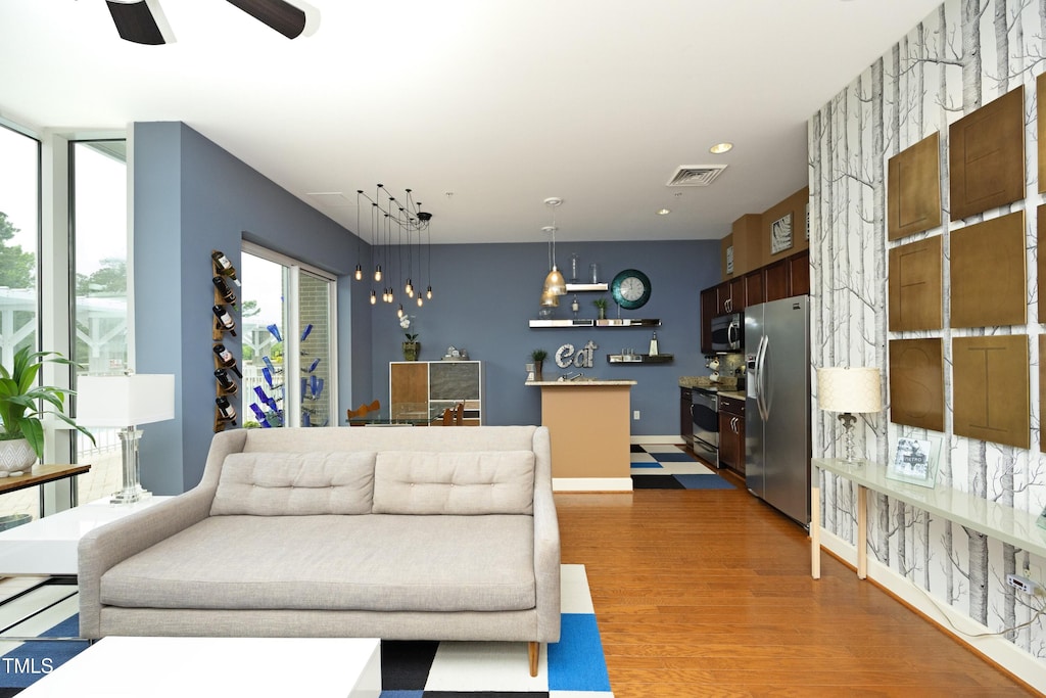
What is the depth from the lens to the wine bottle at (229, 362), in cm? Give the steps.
Opposite edges: (219, 343), (238, 378)
Actual span parallel to the image plane ~ 29.3 cm
Span in pixels = sqrt((238 - 219)**2 + (378 - 343)**2) = 40 px
Focal length ~ 500 px
Depth = focal length * actual span / span in pixels = 500 * 29.3 / 40 = 366.2 cm
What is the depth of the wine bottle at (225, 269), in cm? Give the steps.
Opposite edges: (213, 251), (239, 284)
Actual span parallel to the image plane ~ 30.6 cm
Span in pixels = sqrt((239 - 213)**2 + (284 - 251)**2) = 42 px
Depth = focal length * actual span / span in pixels = 500 * 30.6 / 42 = 364.3 cm
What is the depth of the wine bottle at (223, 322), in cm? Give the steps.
Opposite edges: (221, 305), (232, 335)
Actual span parallel to the image plane ~ 24.4 cm
Span in pixels = sqrt((232 - 221)**2 + (335 - 305)**2) = 32 px
Depth = focal length * actual span / span in pixels = 500 * 24.4 / 32 = 381.2 cm
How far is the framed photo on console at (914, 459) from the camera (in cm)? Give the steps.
Opposite edges: (887, 464), (937, 473)
Actual span parallel to the image plane ~ 24.0 cm
Span in pixels = sqrt((937 - 887)**2 + (473 - 464)**2) = 51 px
Depth = focal length * actual span / span in pixels = 500 * 24.0 / 51 = 235.3 cm
